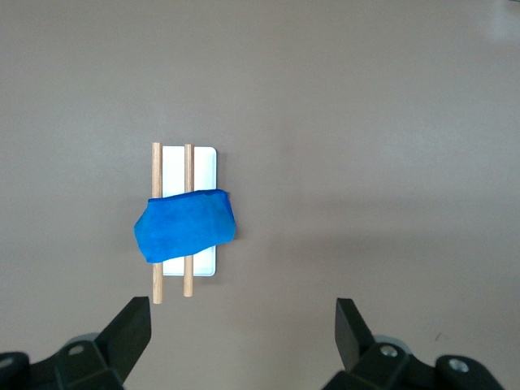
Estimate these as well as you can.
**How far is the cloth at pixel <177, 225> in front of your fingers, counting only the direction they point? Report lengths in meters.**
0.305 m

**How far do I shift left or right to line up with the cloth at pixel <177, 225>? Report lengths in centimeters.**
left: 11.7 cm

